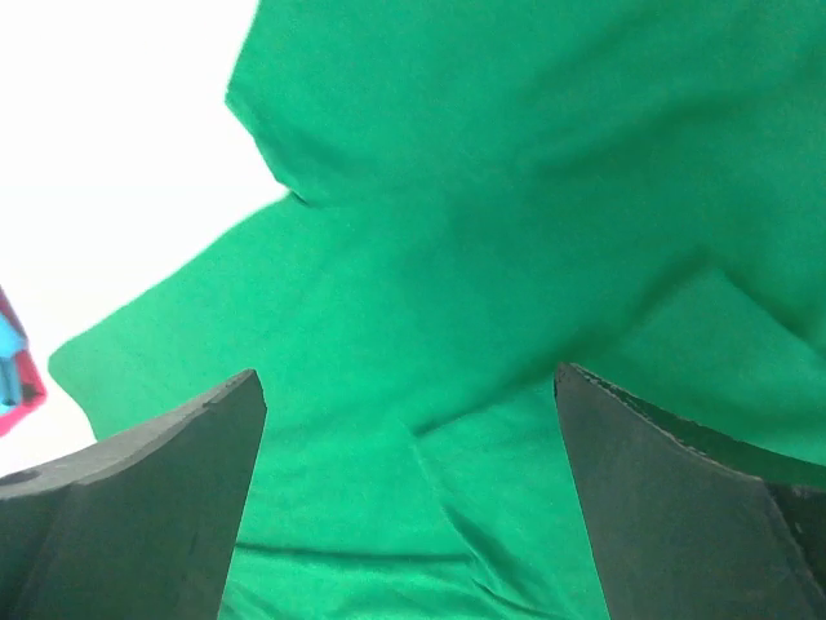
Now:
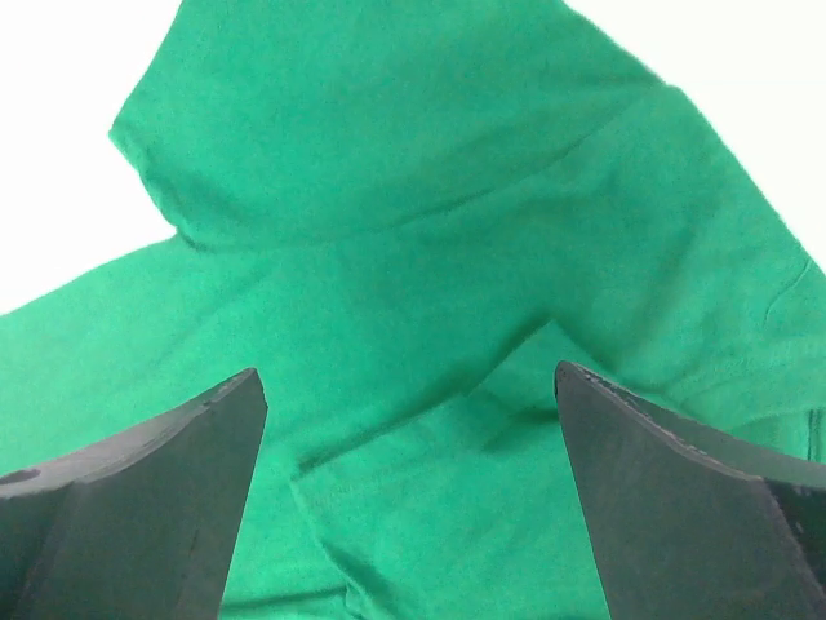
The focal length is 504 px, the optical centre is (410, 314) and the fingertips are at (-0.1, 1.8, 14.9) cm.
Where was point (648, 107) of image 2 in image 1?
out of view
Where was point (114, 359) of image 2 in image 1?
[245, 317]
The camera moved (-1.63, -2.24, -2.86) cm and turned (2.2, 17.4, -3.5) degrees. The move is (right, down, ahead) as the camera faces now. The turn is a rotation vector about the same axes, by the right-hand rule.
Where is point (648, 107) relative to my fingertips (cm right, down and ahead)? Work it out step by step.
In image 1: out of view, so can't triangulate
Depth by eye ≈ 21.0 cm
Right of the camera = (x - centre x) × depth / focal length = (648 - 410) × 21.0 / 504 = 9.9 cm
Down from the camera = (y - centre y) × depth / focal length = (107 - 314) × 21.0 / 504 = -8.6 cm
From the fingertips = (right, down, depth) - fingertips = (9.9, -8.6, 21.0) - (-0.1, 1.8, 14.9) = (10.0, -10.4, 6.1) cm
Would the fingertips close on that exact spot? no
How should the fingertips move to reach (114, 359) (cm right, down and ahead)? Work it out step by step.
In image 1: (245, 317)
Lens distortion: small
With the camera's turn undone = (245, 317) rotated by (-2.2, -17.4, 3.5) degrees = (50, 322)
Parallax in x = 50 - 114 = -64 px
Pixels from centre = 50 - 410 = -360 px
Depth = (focal length × move right - pixels from centre × move ahead) / parallax = (504 × (-1.63) - (-360) × (-2.86)) / (-64) = (-821.52 - 1029.6) / (-64) = -1851.12 / (-64) = 28.9 cm
Right of the camera ≈ -17.1 cm
Down from the camera ≈ 2.7 cm
From the fingertips = (right, down, depth) - fingertips = (-17.1, 2.7, 28.9) - (-0.1, 1.8, 14.9) = (-17.0, 0.9, 14.0) cm
Would the fingertips close on that exact spot? no
